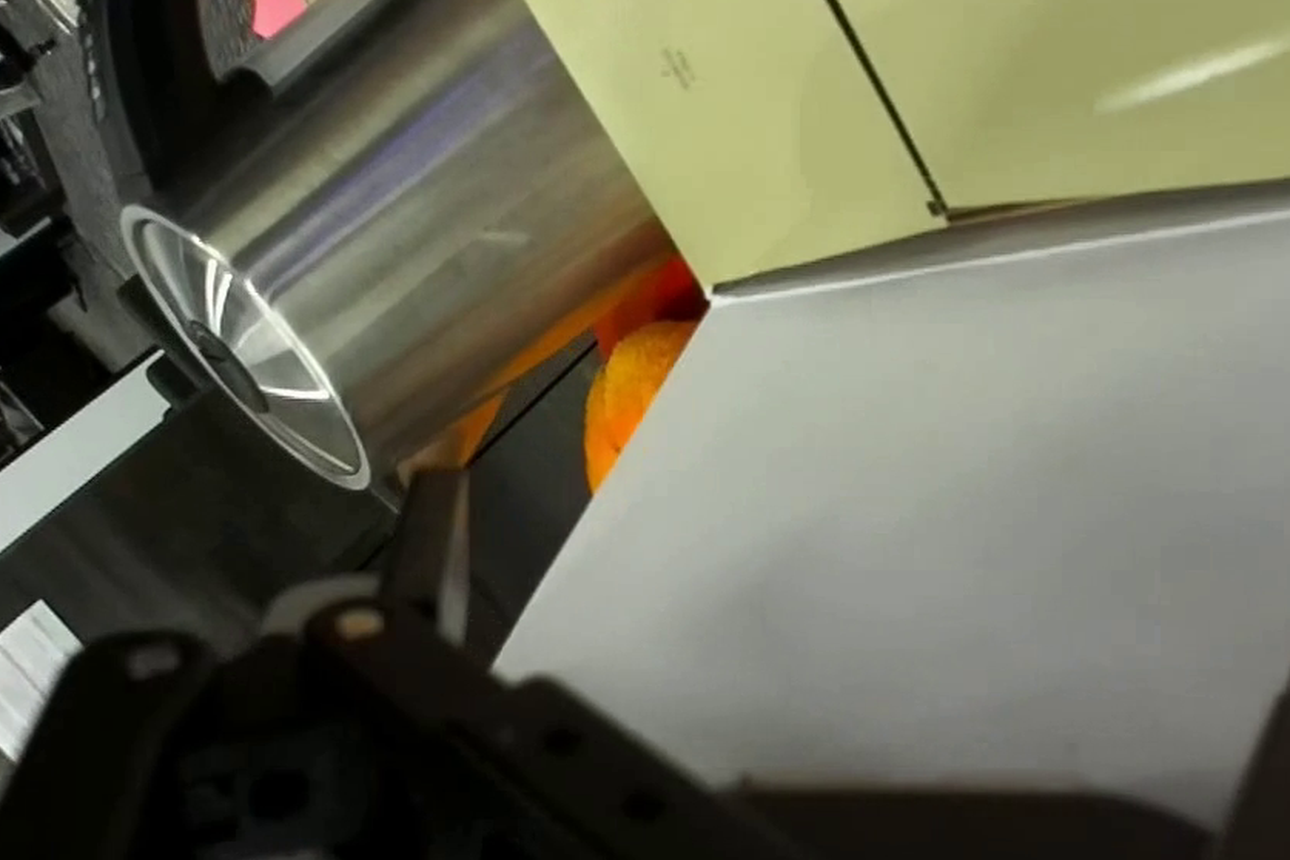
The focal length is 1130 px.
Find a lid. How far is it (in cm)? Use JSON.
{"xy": [250, 349], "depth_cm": 34.4}
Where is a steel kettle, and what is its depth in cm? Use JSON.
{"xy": [387, 213], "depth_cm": 33.9}
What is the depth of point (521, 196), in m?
0.356
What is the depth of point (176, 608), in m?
2.260
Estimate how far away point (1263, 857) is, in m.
0.077
